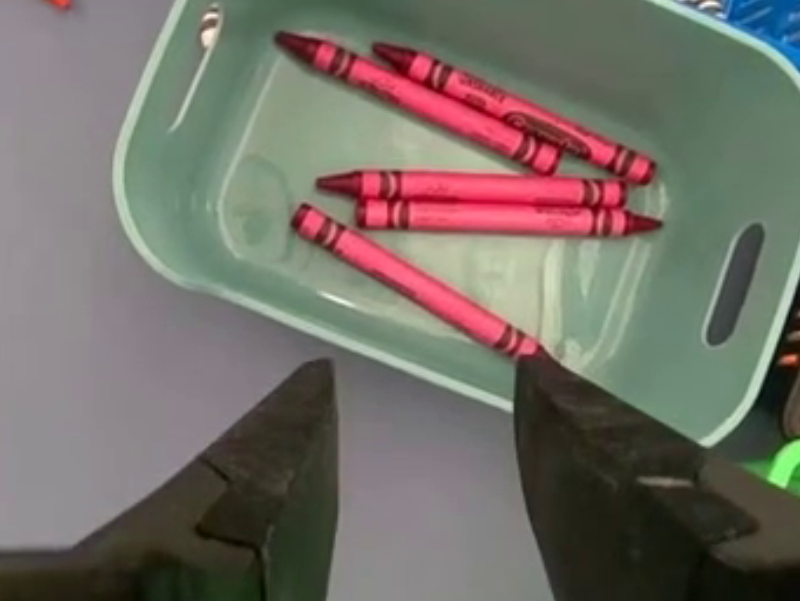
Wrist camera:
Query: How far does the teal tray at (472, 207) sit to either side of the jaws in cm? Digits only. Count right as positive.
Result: 2.3
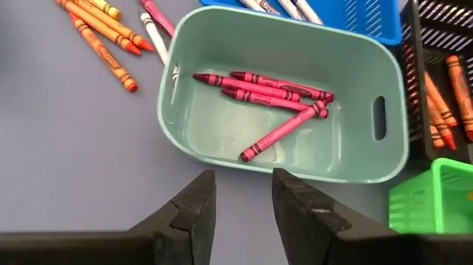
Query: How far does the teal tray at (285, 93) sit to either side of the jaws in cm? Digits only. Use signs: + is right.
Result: 4.3
